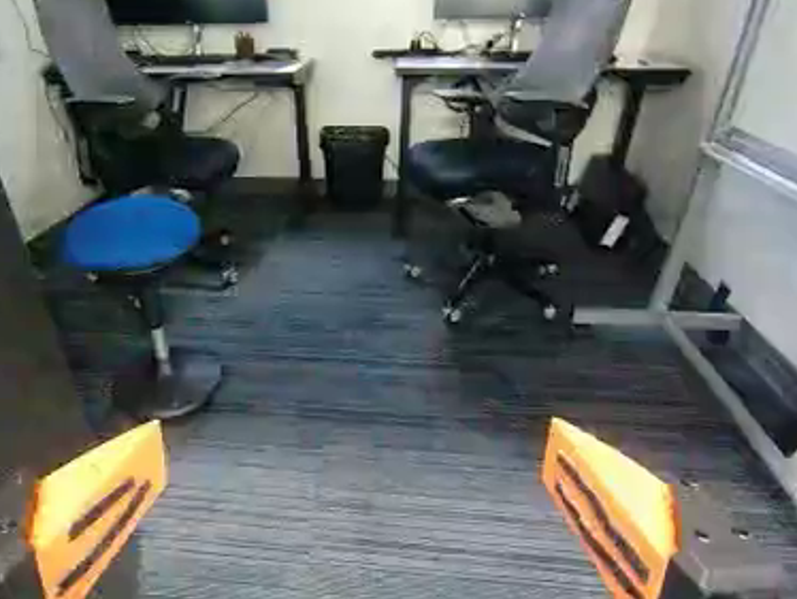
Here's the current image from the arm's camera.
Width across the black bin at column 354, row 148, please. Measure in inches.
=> 11.6
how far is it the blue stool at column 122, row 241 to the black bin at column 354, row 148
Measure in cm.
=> 172.3
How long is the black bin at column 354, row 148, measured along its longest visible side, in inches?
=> 16.6
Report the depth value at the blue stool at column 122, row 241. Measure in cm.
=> 117.6
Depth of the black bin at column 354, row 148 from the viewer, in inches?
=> 103.9
